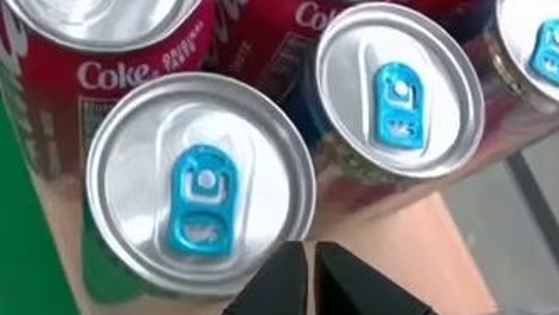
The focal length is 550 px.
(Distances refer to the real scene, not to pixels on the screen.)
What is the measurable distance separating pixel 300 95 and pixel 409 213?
17.0 centimetres

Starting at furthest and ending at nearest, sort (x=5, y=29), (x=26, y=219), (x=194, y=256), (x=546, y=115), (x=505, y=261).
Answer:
1. (x=505, y=261)
2. (x=26, y=219)
3. (x=546, y=115)
4. (x=5, y=29)
5. (x=194, y=256)

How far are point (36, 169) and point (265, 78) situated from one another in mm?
106

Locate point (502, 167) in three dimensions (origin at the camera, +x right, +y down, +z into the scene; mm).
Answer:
(666, 31, 1643)

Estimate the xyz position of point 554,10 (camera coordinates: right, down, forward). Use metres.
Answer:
(0.091, -0.048, 0.183)

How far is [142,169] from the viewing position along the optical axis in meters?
0.119

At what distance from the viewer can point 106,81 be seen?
142 mm

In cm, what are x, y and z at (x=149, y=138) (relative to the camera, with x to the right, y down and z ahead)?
(-2.9, -0.4, 12.2)

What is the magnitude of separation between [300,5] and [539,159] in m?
1.730

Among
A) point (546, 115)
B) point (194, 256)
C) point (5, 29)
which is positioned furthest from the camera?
point (546, 115)

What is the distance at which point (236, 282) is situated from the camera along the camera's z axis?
118 mm

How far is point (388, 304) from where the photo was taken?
0.251 feet

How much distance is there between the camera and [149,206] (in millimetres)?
117

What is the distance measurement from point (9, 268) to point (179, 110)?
0.285 metres

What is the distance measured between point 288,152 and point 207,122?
21 millimetres

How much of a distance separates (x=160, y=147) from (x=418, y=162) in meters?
0.066

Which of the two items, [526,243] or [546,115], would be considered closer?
[546,115]

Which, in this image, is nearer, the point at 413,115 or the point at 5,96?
the point at 413,115

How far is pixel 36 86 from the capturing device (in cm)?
14.4

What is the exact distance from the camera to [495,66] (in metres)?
0.170

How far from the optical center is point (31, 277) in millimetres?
353

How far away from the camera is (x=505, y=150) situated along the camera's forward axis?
0.194 meters

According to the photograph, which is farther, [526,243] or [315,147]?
[526,243]
